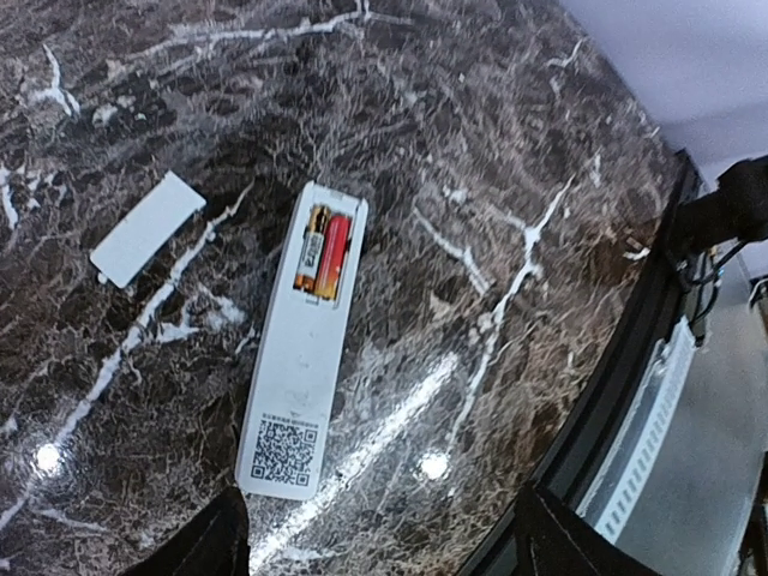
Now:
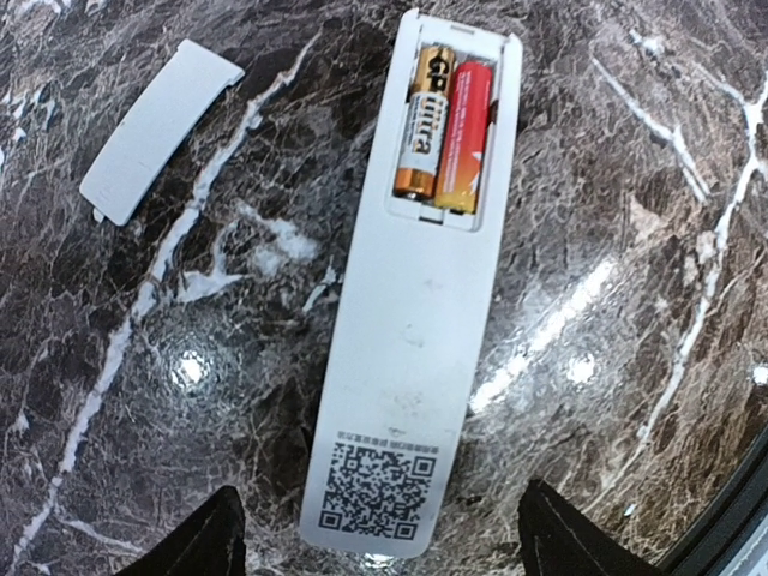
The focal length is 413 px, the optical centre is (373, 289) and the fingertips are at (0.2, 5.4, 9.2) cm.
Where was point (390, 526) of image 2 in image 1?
[293, 475]
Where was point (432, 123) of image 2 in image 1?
[315, 250]
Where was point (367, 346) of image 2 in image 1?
[279, 365]
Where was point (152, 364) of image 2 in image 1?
[134, 382]
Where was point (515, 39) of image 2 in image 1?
[365, 201]
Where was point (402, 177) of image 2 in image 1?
[298, 278]
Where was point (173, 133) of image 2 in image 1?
[161, 235]
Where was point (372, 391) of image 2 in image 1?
[281, 391]
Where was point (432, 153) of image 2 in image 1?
[314, 266]
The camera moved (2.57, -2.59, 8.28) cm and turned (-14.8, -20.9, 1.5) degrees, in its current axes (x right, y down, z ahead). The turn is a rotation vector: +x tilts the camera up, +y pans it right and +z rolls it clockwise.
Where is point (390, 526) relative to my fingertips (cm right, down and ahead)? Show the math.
Match in image 1: (293, 475)
Lens distortion: noticeable, but triangulation still works here
Corrected for the turn = (293, 475) rotated by (14.8, 20.9, -1.5) degrees = (450, 357)
Shift in y = 357 − 526 = -169 px
Pixels from centre = 357 − 289 = 68 px
Depth = (focal length × move down − pixels from centre × move ahead) ÷ shift = (413 × (-2.59) − 68 × 8.28) ÷ (-169) = (-1069.67 − 563.04) ÷ (-169) = -1632.71 ÷ (-169) = 9.7 cm
Right of the camera ≈ 0.4 cm
Down from the camera ≈ 6.2 cm
From the fingertips = (right, down, depth) − fingertips = (0.4, 6.2, 9.7) − (0.2, 5.4, 9.2) = (0.2, 0.8, 0.5) cm
If I closed now, would that point be between the fingertips? yes
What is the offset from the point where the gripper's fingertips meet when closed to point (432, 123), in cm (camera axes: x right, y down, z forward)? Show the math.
Match in image 1: (315, 250)
Lens distortion: too large to triangulate
Estimated depth ≈ 9.7 cm
Right of the camera ≈ 1.5 cm
Down from the camera ≈ -4.2 cm
From the fingertips = (right, down, depth) − fingertips = (1.5, -4.2, 9.7) − (0.2, 5.4, 9.2) = (1.3, -9.6, 0.5) cm
If I closed now, would that point be between the fingertips? no
